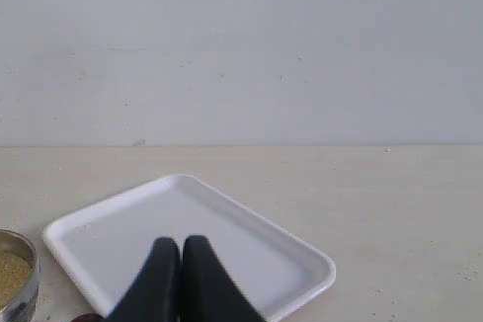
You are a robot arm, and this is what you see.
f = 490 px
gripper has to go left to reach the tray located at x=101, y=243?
Yep
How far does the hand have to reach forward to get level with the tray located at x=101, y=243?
34.1 cm
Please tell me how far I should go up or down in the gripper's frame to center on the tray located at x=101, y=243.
Down: 20.6 cm
